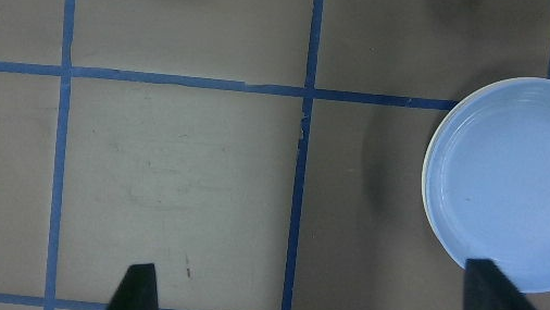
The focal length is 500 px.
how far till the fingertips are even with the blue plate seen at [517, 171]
0.343 m along the approach axis.
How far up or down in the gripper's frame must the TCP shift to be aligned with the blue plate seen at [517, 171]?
Shift 0.061 m down.
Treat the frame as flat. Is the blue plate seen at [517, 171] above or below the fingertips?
The blue plate seen at [517, 171] appears above the fingertips in the frame.
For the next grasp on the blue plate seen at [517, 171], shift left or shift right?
Right, as far as I can tell.
